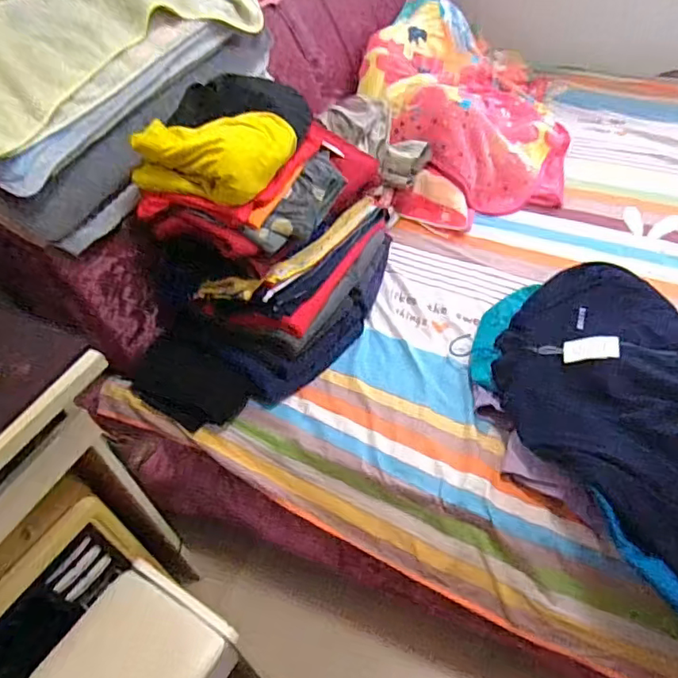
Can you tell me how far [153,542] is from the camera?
1056 millimetres

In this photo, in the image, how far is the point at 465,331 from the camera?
44.49 inches

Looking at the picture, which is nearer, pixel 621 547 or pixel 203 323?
pixel 621 547

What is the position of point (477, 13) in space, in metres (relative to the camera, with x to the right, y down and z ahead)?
(0.520, -1.206, 2.102)

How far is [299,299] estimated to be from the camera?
1.033 metres

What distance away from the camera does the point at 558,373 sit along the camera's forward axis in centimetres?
94.3

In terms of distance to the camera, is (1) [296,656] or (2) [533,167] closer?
(1) [296,656]

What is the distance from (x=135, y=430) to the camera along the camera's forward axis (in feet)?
3.671

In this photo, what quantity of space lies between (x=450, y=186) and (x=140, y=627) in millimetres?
1166

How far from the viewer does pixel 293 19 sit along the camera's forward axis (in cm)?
142.7

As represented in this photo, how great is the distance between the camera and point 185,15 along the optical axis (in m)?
1.102

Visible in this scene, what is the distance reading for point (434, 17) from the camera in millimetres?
1653

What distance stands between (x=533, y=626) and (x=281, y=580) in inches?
20.27

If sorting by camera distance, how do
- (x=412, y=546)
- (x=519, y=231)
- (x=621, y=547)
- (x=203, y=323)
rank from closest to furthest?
(x=621, y=547) → (x=412, y=546) → (x=203, y=323) → (x=519, y=231)

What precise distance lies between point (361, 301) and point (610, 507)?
0.621 m

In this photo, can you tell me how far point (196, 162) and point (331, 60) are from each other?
78.1 centimetres

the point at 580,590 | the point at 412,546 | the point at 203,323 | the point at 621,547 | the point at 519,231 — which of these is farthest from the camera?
the point at 519,231

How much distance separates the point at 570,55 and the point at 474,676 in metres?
2.082

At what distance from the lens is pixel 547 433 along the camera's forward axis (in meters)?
0.898

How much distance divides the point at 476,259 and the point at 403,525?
709 mm

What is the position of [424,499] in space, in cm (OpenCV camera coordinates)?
(15.0, 28.2, 93.0)

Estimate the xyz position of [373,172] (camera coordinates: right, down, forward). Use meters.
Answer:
(0.076, -0.353, 1.190)

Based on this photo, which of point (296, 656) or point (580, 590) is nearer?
point (580, 590)
